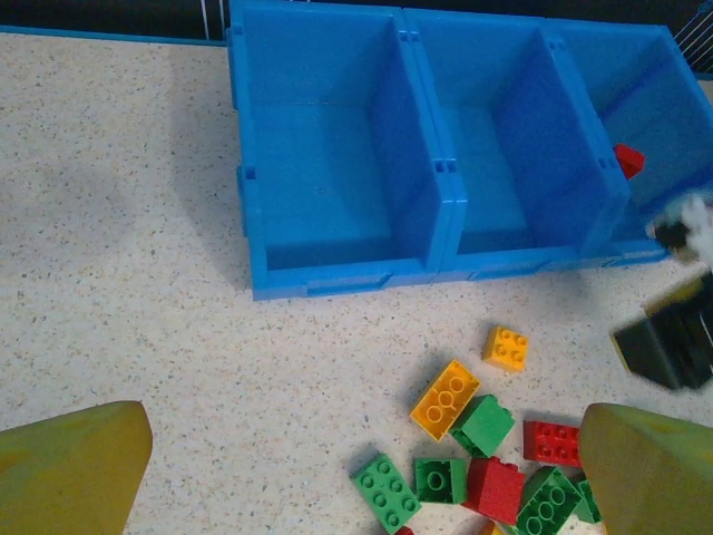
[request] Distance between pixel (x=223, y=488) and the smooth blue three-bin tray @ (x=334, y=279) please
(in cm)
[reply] 17.9cm
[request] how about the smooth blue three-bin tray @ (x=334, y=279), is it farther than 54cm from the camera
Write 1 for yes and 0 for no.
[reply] 0
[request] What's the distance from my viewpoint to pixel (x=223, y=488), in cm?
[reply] 32.4cm
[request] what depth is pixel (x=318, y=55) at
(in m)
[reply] 0.406m
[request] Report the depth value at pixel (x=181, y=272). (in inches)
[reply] 14.8in
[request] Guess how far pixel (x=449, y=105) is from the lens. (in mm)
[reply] 502mm
